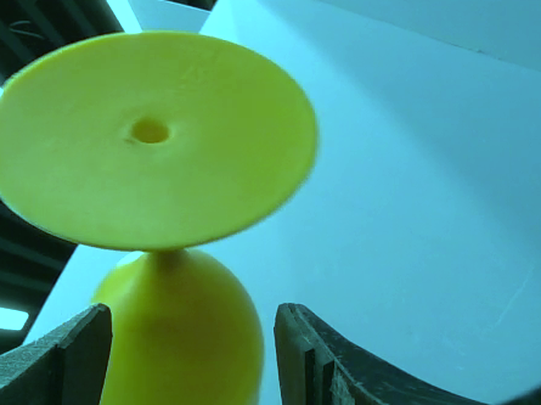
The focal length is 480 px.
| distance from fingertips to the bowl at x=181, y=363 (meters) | 0.019 |
